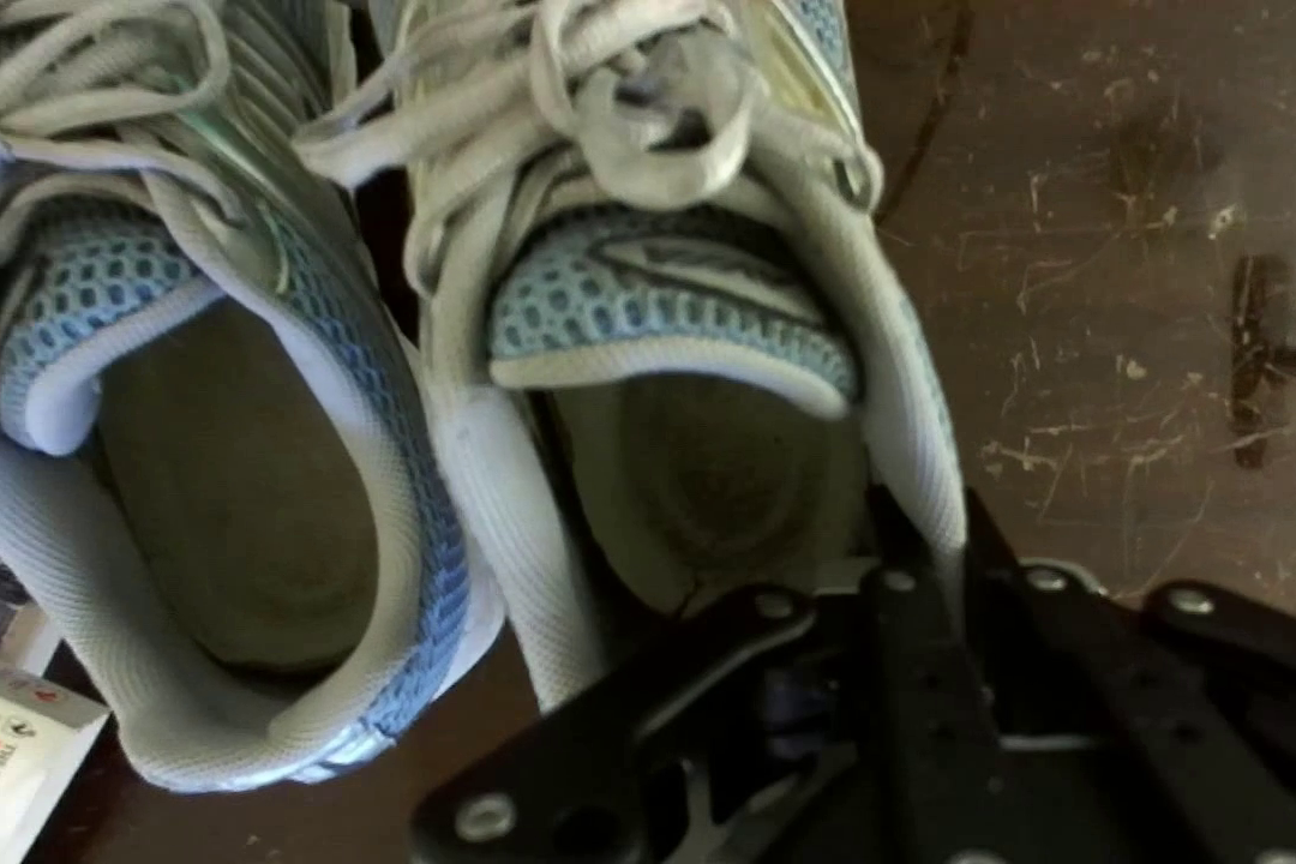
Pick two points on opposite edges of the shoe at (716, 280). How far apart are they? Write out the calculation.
Actual span ≈ 6.7 cm
Opposite edges: (425, 365), (874, 234)
Span in the image = √((874 − 425)² + (365 − 234)²) = 468 px
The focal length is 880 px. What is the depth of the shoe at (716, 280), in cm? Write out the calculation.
Depth = focal length × actual span ÷ span in the image = 880 × 6.7 ÷ 468 = 12.6 cm
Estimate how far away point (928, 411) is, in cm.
13.5
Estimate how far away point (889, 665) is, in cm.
10.1
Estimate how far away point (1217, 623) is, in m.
0.116
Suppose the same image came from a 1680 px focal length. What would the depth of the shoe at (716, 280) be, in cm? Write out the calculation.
Depth = focal length × actual span ÷ span in the image = 1680 × 6.7 ÷ 468 = 24.1 cm
